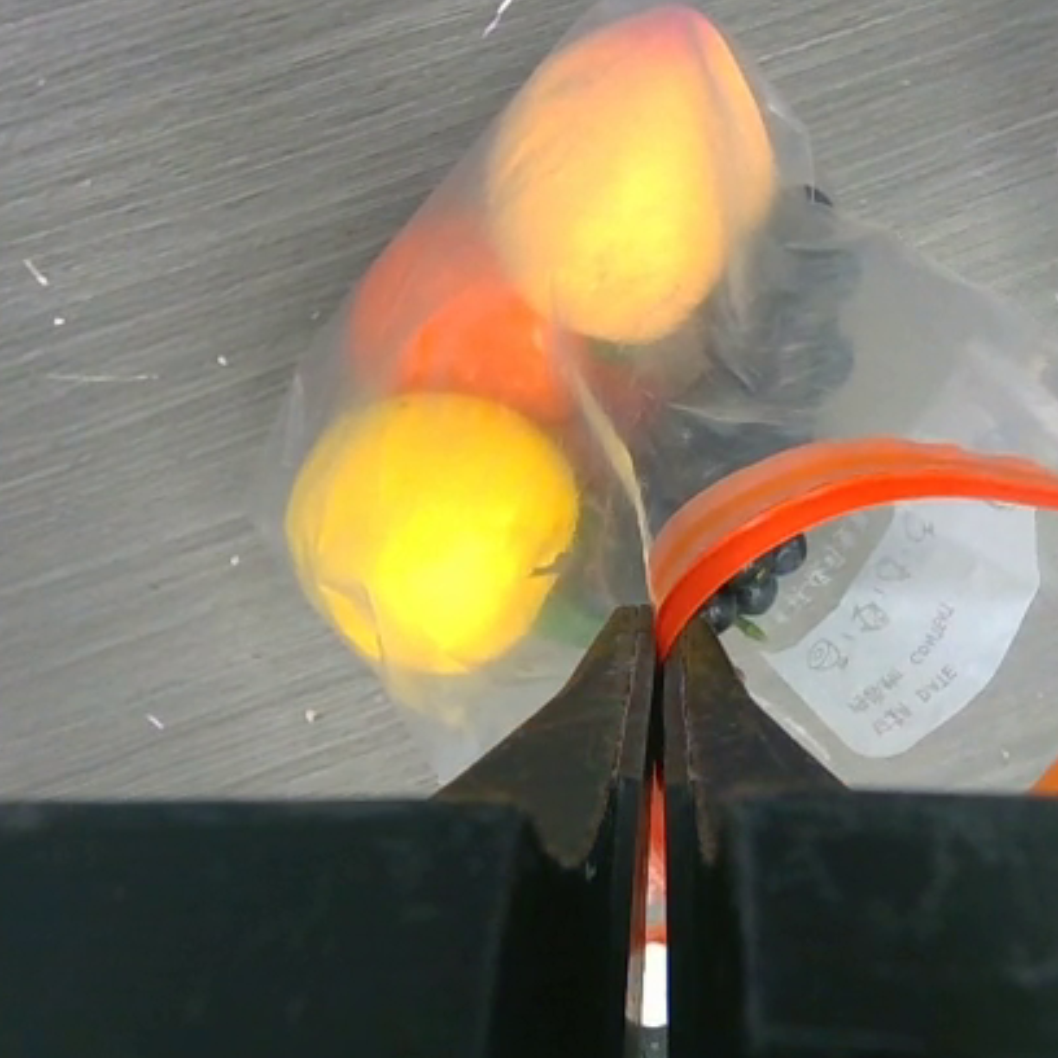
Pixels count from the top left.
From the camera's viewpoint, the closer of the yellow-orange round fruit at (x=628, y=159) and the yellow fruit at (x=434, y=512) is the yellow fruit.
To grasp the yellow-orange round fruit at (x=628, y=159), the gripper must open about 95 mm.
